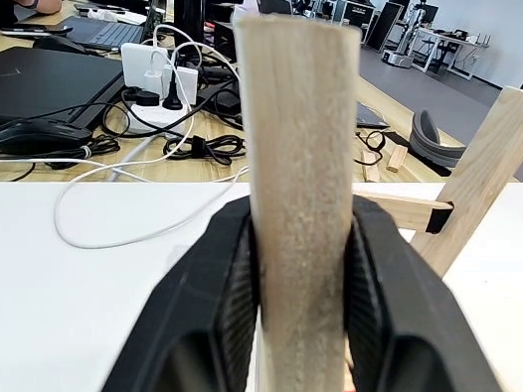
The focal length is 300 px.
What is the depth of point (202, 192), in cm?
40.2
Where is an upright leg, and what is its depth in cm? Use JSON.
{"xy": [296, 145], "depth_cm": 6.5}
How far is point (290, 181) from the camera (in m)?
0.07
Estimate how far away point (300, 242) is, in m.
0.07
